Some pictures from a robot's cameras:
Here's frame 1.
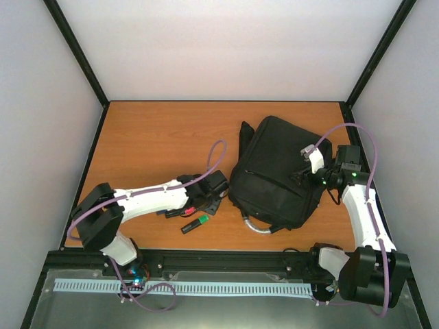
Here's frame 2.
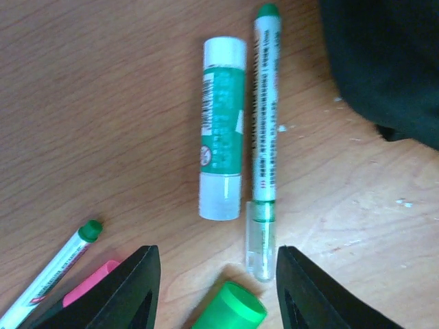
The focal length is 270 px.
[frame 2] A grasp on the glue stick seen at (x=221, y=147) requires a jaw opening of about 1.9 centimeters.
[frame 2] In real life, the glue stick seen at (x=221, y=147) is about 8.3 centimeters long.
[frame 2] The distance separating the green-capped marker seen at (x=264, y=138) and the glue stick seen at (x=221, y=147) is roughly 2.1 centimeters.
